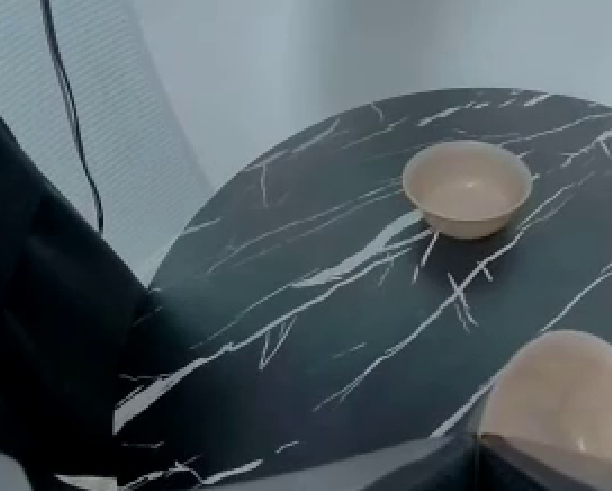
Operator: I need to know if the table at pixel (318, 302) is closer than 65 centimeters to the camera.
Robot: Yes
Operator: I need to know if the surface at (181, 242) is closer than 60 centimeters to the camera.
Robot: Yes
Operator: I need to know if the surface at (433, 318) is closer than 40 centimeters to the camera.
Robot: Yes
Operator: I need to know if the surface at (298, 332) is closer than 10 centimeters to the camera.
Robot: No
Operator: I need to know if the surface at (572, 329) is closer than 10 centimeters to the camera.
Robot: No
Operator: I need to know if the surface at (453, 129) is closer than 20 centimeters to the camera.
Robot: No
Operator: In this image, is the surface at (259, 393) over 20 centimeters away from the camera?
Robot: Yes
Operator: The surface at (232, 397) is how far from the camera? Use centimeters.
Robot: About 27.6 centimeters
